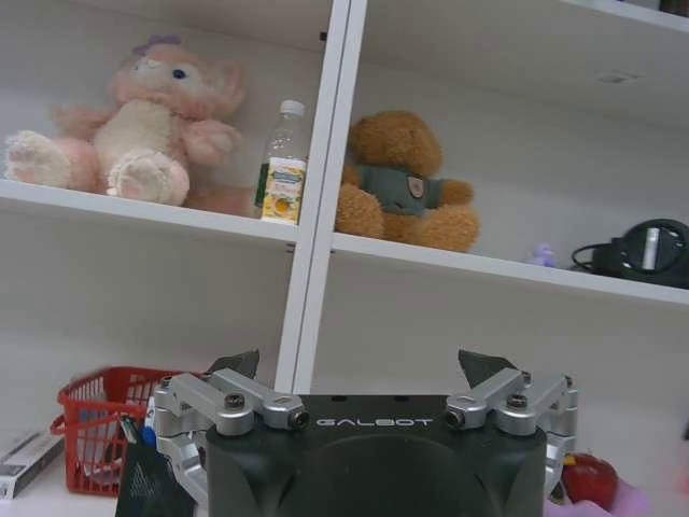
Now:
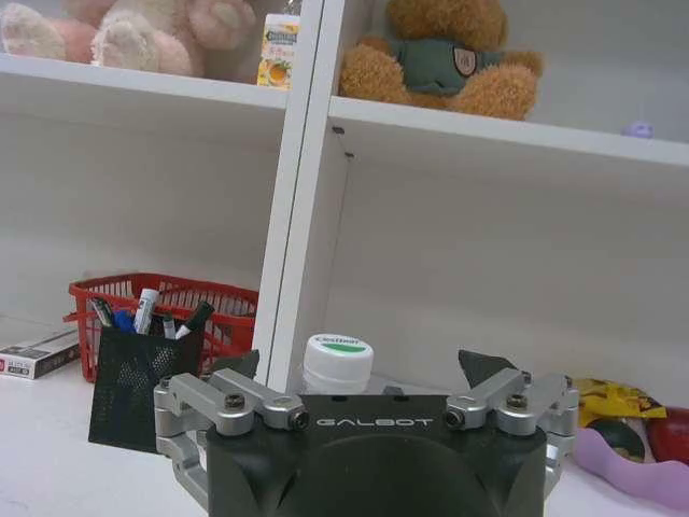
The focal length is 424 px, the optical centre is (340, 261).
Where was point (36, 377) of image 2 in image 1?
[14, 496]
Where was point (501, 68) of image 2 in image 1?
[455, 209]
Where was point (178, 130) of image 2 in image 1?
[161, 233]
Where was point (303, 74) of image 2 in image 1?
[310, 214]
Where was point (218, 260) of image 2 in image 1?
[191, 349]
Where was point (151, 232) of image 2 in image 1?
[120, 324]
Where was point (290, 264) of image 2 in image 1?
[300, 371]
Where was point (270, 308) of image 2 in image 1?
hidden
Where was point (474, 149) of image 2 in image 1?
[436, 268]
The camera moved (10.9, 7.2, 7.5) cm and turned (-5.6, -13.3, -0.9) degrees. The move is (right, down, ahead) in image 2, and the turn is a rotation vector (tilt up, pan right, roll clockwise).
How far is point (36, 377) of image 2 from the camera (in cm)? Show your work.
Match in image 1: (14, 496)
Lens distortion: small
Corrected for the turn = (14, 496) rotated by (5.6, 13.3, 0.9) degrees = (156, 415)
Shift in x = 156 − 36 = 120 px
Pixels from centre = 156 − 340 = -184 px
Depth = (focal length × move right − pixels from centre × move ahead) ÷ shift = (424 × 10.9 − (-184) × 7.5) ÷ 120 = (4621.6 − (-1380)) ÷ 120 = 6001.6 ÷ 120 = 50.0 cm
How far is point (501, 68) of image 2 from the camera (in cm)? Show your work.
Match in image 1: (455, 209)
Lens distortion: small
Corrected for the turn = (455, 209) rotated by (5.6, 13.3, 0.9) degrees = (575, 162)
Shift in y = 162 − 68 = 94 px
Pixels from centre = 162 − 261 = -99 px
Depth = (focal length × move down − pixels from centre × move ahead) ÷ shift = (424 × 7.2 − (-99) × 7.5) ÷ 94 = (3052.8 − (-742.5)) ÷ 94 = 3795.3 ÷ 94 = 40.4 cm
